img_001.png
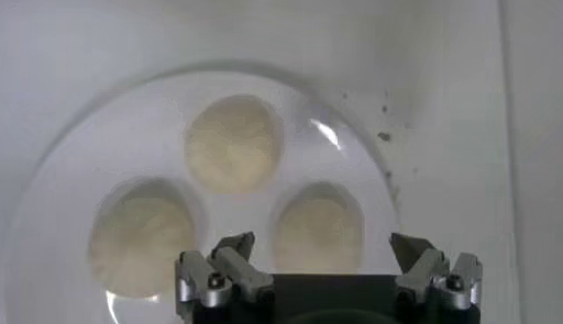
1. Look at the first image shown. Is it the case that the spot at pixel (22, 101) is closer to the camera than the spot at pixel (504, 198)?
Yes
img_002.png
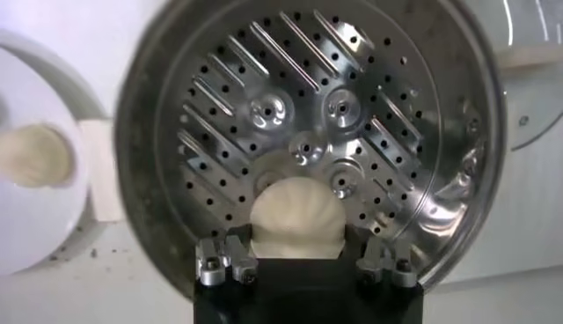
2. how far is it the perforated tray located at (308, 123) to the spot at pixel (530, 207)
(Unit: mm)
Approximately 489 mm
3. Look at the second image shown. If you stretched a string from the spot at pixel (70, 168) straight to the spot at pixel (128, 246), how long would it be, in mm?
Approximately 136 mm
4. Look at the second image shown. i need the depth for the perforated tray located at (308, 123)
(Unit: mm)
Approximately 276 mm
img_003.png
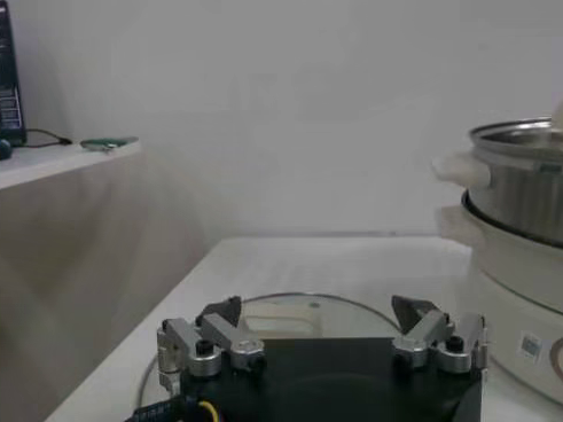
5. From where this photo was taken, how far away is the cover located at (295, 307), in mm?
Approximately 381 mm
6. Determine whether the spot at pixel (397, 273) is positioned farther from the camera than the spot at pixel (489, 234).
Yes
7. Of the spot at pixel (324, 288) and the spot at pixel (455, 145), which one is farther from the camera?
The spot at pixel (455, 145)
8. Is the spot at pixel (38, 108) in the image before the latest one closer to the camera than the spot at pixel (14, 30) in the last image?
Yes
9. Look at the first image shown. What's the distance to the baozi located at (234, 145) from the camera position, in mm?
Approximately 329 mm
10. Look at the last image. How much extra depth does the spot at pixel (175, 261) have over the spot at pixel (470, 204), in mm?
Approximately 478 mm
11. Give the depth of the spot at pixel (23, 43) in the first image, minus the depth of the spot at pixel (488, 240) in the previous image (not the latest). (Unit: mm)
-191 mm
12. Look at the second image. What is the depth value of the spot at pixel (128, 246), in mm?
Approximately 434 mm
